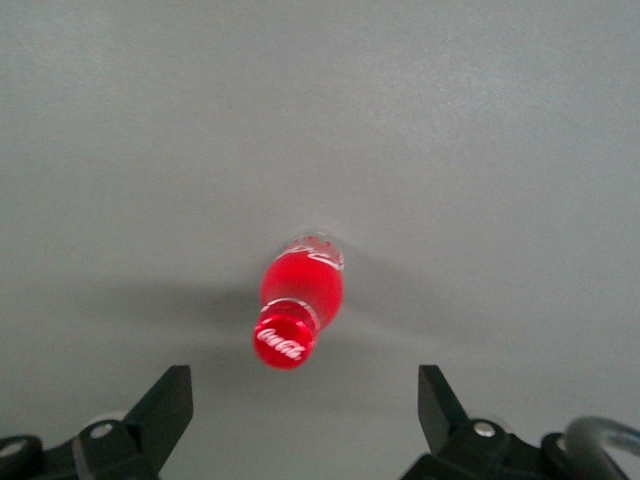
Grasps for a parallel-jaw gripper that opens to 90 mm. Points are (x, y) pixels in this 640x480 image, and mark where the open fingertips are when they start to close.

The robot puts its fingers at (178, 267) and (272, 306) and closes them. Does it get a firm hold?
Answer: No

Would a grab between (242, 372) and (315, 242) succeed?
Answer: Yes

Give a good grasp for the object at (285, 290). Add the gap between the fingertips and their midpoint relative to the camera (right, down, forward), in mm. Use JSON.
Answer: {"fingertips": [[245, 290], [344, 322]], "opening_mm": 48, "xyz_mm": [-14, 30, 179]}

